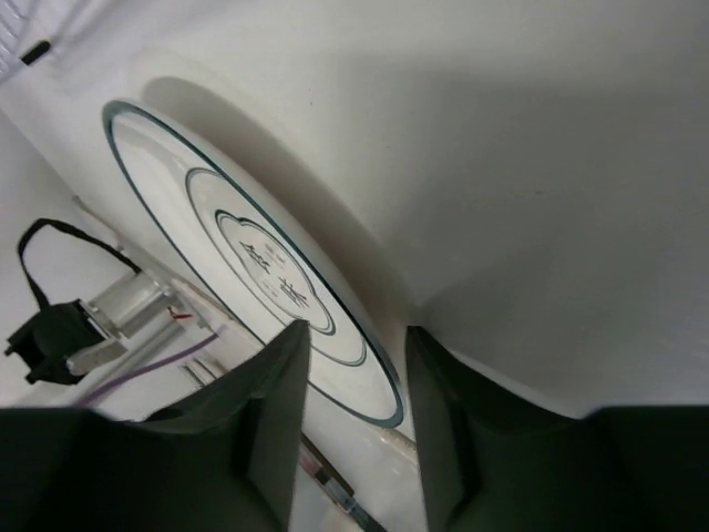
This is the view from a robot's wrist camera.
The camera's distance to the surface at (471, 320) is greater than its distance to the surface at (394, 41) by 1.7 inches.
